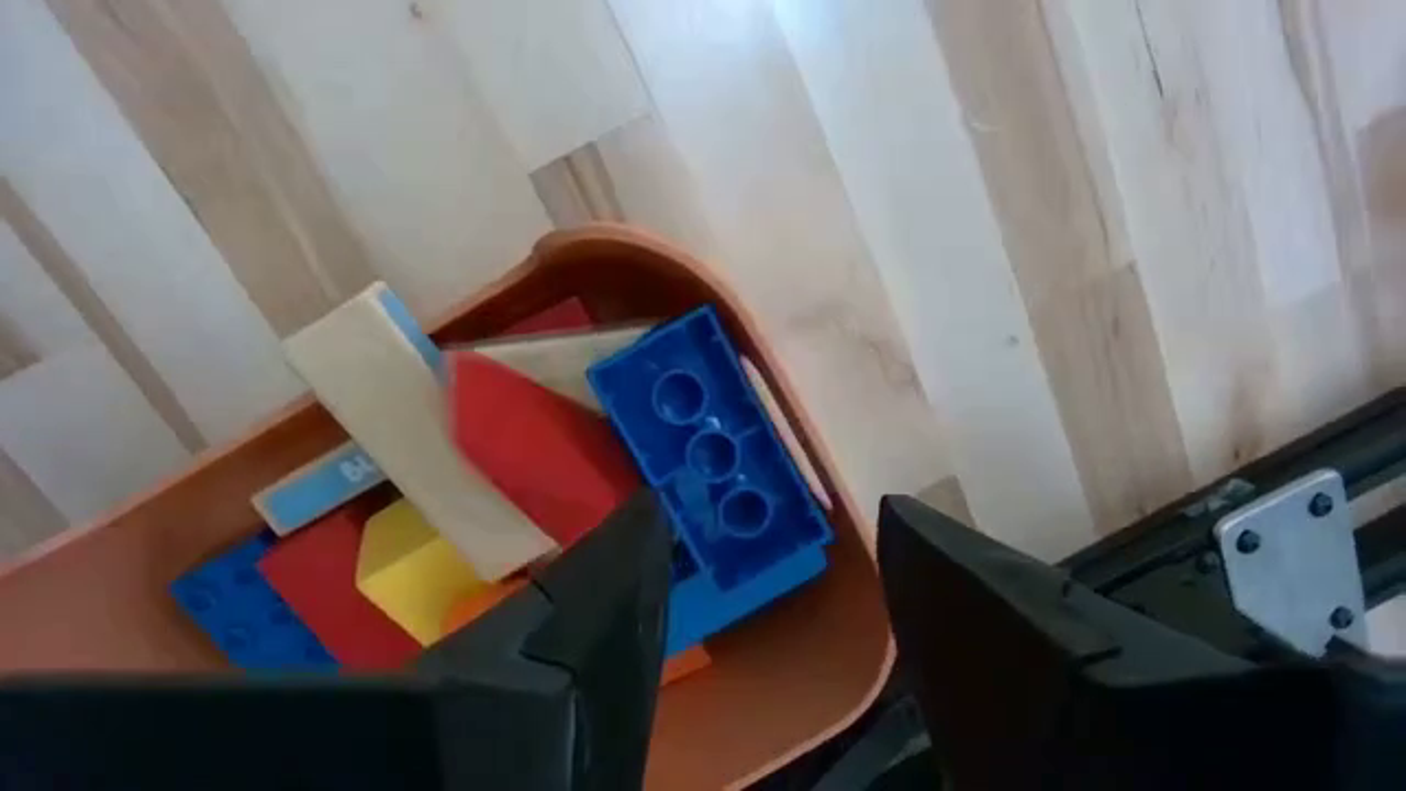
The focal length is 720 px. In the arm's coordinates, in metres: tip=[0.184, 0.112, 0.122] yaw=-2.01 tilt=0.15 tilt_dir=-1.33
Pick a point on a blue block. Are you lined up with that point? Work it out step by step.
Blue block: pixel (671, 385)
Going straight down, the gripper lands at: (731, 414)
Error right in the image ~ -0.013 m
Error up in the image ~ 0.007 m
Image right, in the arm's axes = (cos(yaw), sin(yaw)) = (cos(-2.01), sin(-2.01)) = (-0.425, -0.905)
Image up, in the arm's axes = (-sin(yaw), cos(yaw)) = (0.905, -0.425)
Move = error right * image right + error up * image up = -0.013 * (-0.425, -0.905) + 0.007 * (0.905, -0.425) = (0.012, 0.009) m
Target = tip + move = (0.184, 0.112) + (0.012, 0.009) = (0.196, 0.121) m
Distance to move = sqrt(0.012**2 + 0.009**2) = 0.015 m
Lined up (within 0.02 m)? 0.015 < 0.02, so yes
